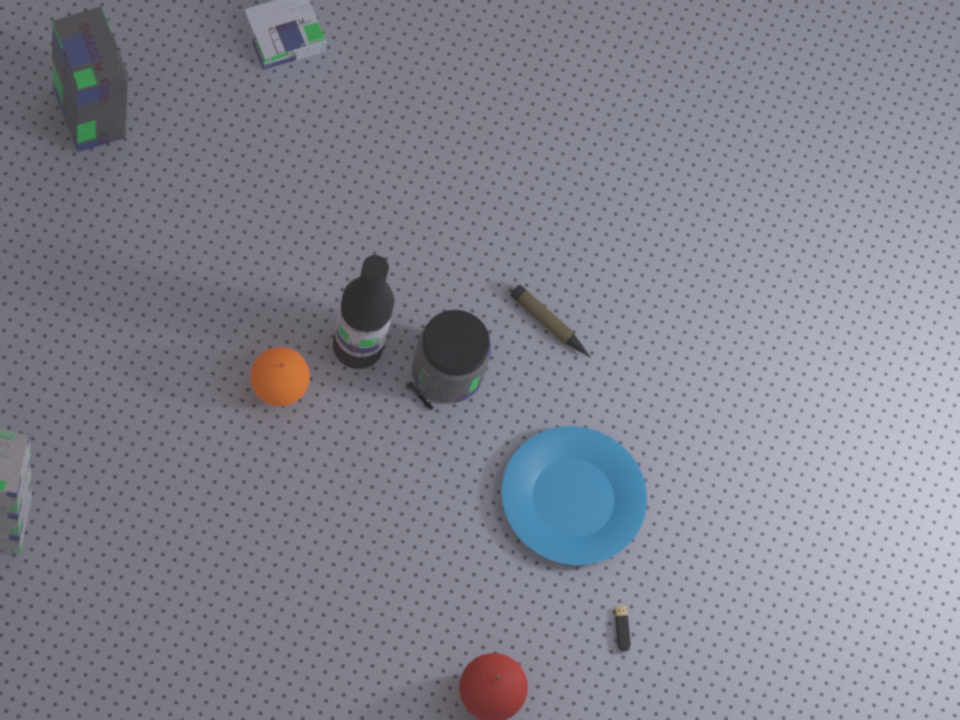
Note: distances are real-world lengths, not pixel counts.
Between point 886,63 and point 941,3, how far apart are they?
0.117 meters

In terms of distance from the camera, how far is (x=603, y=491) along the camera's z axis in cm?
363.7

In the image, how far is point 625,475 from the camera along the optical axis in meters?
3.640

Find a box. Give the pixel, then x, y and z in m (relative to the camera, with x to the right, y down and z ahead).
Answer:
[283,31], at (-0.238, -0.398, 3.783)

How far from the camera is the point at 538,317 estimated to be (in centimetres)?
369.9

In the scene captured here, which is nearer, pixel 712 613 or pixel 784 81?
pixel 712 613

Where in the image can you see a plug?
(622, 628)

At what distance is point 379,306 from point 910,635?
2.390 ft

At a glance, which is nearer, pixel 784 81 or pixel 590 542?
pixel 590 542

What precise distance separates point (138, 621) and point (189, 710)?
118 mm

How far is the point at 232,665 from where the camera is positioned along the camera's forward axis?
3.509 metres

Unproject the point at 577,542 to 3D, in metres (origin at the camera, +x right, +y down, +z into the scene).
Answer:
(0.113, 0.211, 3.606)

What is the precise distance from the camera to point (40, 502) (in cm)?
355.4

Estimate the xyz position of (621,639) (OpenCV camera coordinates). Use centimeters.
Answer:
(16.2, 32.0, 356.6)

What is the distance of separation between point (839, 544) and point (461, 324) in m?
0.515

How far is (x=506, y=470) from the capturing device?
3.621 m

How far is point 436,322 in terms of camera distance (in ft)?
11.774

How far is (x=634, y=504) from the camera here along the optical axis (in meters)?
3.627
